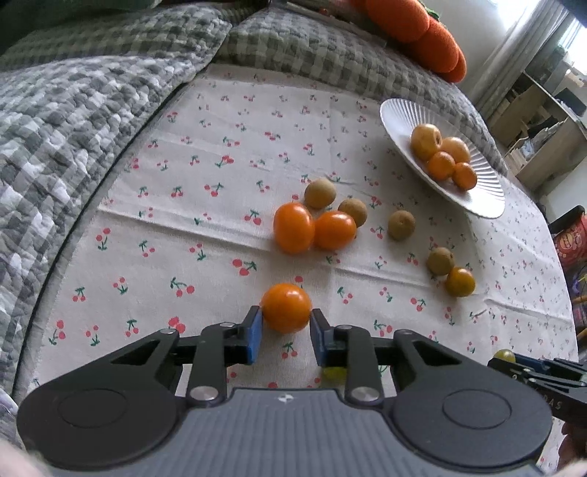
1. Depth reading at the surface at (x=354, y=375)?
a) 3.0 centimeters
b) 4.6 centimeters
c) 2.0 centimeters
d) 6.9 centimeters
d
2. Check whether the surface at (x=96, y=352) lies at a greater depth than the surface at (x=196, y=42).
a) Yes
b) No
b
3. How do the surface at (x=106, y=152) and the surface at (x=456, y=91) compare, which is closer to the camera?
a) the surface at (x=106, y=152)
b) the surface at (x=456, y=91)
a
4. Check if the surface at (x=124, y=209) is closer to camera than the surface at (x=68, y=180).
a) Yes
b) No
b
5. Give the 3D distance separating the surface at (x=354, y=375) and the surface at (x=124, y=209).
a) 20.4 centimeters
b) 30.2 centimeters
a
